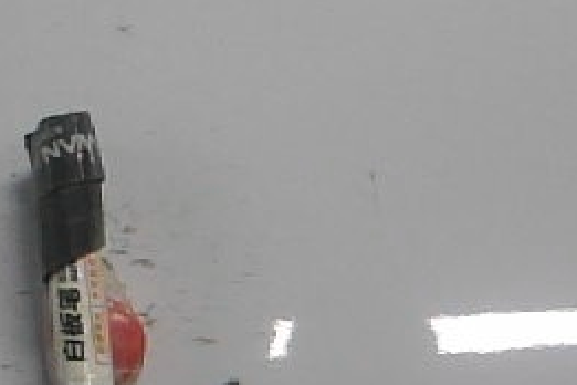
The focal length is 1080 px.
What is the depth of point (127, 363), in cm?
31.2
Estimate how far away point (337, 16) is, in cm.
35.1
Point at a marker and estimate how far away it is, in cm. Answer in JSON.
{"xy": [63, 147], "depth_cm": 29.7}
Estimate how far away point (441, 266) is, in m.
0.329
